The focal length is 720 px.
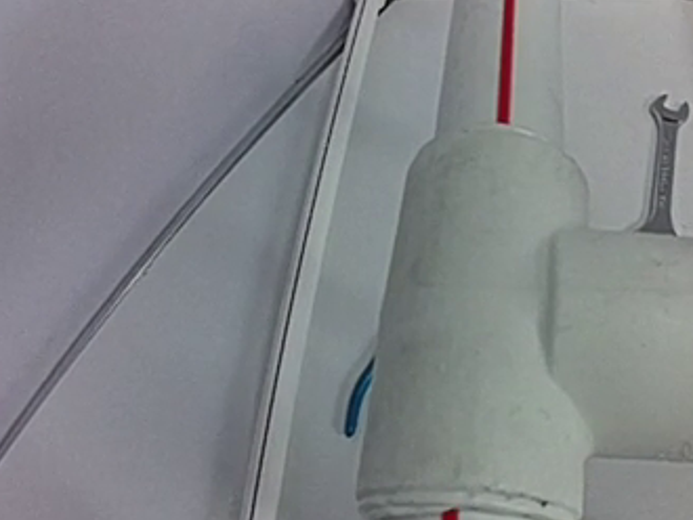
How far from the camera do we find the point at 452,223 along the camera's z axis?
107 millimetres

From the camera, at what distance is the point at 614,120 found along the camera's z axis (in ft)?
1.984

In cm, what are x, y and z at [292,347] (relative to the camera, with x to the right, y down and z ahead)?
(-4.3, 6.8, 56.1)

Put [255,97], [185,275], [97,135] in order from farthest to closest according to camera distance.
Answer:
[255,97] → [185,275] → [97,135]

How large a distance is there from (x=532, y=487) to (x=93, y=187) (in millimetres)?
569

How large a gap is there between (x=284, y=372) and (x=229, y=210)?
17.9 centimetres

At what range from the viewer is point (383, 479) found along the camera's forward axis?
92 mm

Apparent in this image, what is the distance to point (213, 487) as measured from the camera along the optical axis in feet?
1.701

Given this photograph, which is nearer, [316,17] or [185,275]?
[185,275]

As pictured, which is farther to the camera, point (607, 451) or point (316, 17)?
point (316, 17)

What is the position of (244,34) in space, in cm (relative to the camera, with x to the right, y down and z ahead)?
(-10.1, -21.5, 66.0)

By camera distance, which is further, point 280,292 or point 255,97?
point 255,97

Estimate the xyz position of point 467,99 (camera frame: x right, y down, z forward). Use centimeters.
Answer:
(2.1, -2.9, 12.4)

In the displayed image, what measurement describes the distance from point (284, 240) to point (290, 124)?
136mm

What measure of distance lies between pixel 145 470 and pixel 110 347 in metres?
0.124

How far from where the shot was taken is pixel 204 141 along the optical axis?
68.0 centimetres

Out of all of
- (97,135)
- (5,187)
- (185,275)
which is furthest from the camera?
(185,275)

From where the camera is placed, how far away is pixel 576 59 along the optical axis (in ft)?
2.145

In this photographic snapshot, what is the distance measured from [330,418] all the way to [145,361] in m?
0.177

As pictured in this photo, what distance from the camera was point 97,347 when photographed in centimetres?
61.4

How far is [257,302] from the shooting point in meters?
0.595

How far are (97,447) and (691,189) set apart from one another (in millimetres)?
543

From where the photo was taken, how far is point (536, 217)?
105mm
